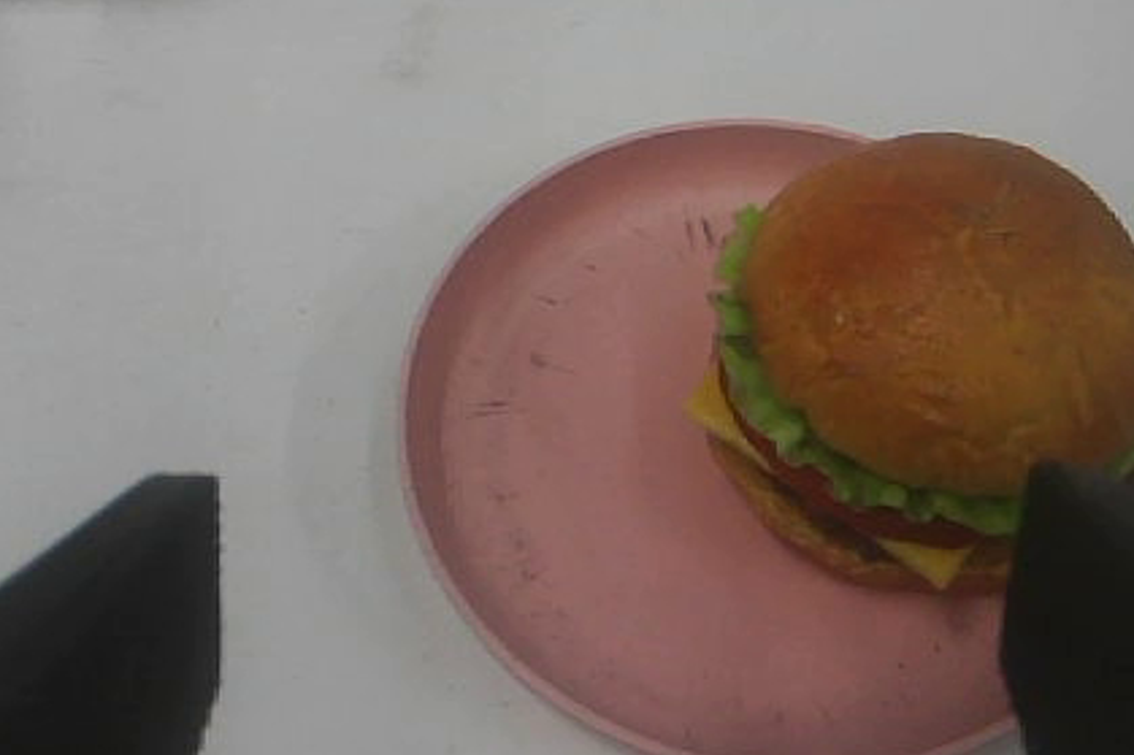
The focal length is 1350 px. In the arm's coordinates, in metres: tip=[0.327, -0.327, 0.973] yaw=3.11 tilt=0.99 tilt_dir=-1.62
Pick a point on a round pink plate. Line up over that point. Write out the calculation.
Round pink plate: pixel (564, 485)
Spot straight below the gripper: below the image
Error right in the image ≈ -0.002 m
Error up in the image ≈ 0.114 m
Image right, in the arm's axes = (cos(yaw), sin(yaw)) = (cos(3.11), sin(3.11)) = (-1.000, 0.032)
Image up, in the arm's axes = (-sin(yaw), cos(yaw)) = (-0.032, -1.000)
Move = error right · image right + error up · image up = -0.002 · (-1.000, 0.032) + 0.114 · (-0.032, -1.000) = (-0.002, -0.114) m
New position = tip + move = (0.327, -0.327) + (-0.002, -0.114) = (0.325, -0.441) m
Distance to move = √((-0.002)² + (-0.114)²) = 0.114 m
Lined up already (within 0.02 m)? 0.114 ≥ 0.02, so no
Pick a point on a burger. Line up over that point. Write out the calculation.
Burger: pixel (943, 350)
Spot straight below the gripper: below the image
Error right in the image ≈ 0.080 m
Error up in the image ≈ 0.105 m
Image right, in the arm's axes = (cos(yaw), sin(yaw)) = (cos(3.11), sin(3.11)) = (-1.000, 0.032)
Image up, in the arm's axes = (-sin(yaw), cos(yaw)) = (-0.032, -1.000)
Move = error right · image right + error up · image up = 0.080 · (-1.000, 0.032) + 0.105 · (-0.032, -1.000) = (-0.083, -0.102) m
New position = tip + move = (0.327, -0.327) + (-0.083, -0.102) = (0.244, -0.429) m
Distance to move = √((-0.083)² + (-0.102)²) = 0.132 m
Lined up already (within 0.02 m)? 0.132 ≥ 0.02, so no
